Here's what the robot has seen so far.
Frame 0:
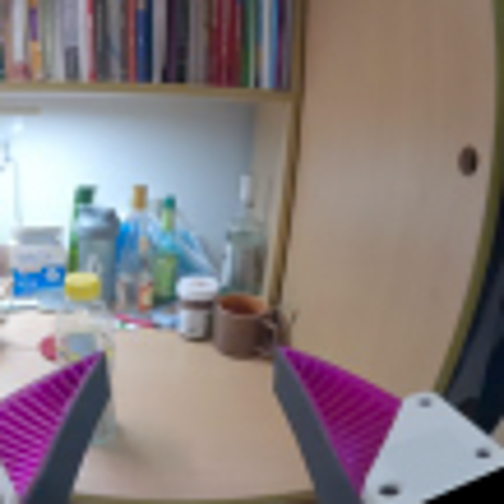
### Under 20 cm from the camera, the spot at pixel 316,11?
Nope.

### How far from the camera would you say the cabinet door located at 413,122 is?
39.9 cm.

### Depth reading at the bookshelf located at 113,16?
61.5 cm.

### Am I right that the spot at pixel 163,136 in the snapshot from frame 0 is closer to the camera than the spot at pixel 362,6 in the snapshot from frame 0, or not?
Nope.

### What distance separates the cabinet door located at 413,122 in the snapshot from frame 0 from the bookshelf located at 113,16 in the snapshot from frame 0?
56.1 cm.

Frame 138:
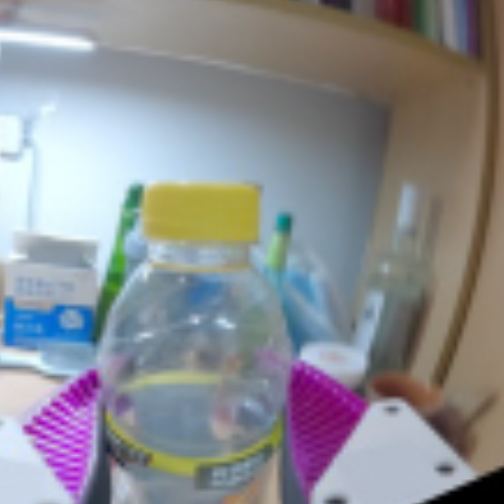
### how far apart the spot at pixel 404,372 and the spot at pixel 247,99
56.5 cm.

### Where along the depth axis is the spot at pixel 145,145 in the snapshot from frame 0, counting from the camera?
103.8 cm.

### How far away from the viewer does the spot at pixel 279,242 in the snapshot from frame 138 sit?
53.8 cm.

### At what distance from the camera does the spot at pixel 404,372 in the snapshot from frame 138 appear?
52.1 cm.

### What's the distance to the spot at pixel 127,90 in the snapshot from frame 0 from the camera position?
62.4 cm.

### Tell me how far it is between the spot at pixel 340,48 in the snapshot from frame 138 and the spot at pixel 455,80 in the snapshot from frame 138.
17.0 cm.

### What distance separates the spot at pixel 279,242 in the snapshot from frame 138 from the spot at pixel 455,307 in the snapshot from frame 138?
24.8 cm.

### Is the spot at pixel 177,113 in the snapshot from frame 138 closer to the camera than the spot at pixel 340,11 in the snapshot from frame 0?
Nope.

